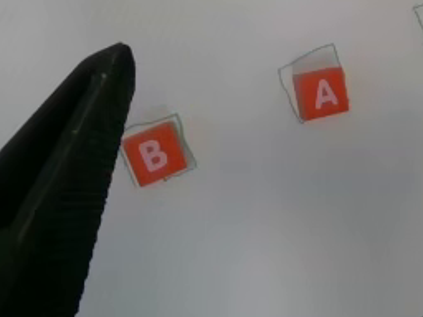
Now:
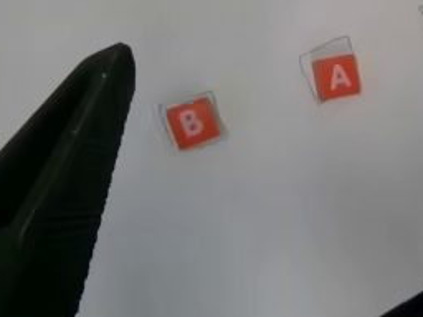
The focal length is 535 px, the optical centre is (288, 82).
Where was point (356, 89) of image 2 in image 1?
[343, 107]
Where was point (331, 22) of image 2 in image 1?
[314, 28]
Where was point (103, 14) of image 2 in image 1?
[42, 26]
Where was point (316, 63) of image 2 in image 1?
[298, 78]
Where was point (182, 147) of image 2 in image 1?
[144, 184]
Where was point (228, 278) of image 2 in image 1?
out of view
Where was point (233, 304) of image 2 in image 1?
out of view
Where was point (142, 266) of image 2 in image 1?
out of view
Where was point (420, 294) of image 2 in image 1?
out of view
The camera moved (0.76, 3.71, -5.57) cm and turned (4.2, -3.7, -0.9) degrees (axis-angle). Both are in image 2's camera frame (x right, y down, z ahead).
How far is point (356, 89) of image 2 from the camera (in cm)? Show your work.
In image 1: (343, 107)
Lens distortion: small
Corrected for the turn = (343, 107) rotated by (-4.2, 3.7, 0.9) degrees = (378, 148)
Parallax in y = 148 − 89 = 59 px
Pixels from centre = 148 − 82 = 66 px
Depth = (focal length × move down − pixels from centre × move ahead) / parallax = (535 × 3.71 − 66 × (-5.57)) / 59 = (1984.85 − (-367.62)) / 59 = 2352.47 / 59 = 39.9 cm
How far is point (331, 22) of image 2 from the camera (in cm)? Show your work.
In image 1: (314, 28)
Lens distortion: small
Corrected for the turn = (314, 28) rotated by (-4.2, 3.7, 0.9) degrees = (349, 68)
Parallax in y = 68 − 22 = 46 px
Pixels from centre = 68 − 82 = -14 px
Depth = (focal length × move down − pixels from centre × move ahead) / parallax = (535 × 3.71 − (-14) × (-5.57)) / 46 = (1984.85 − 77.98) / 46 = 1906.87 / 46 = 41.5 cm
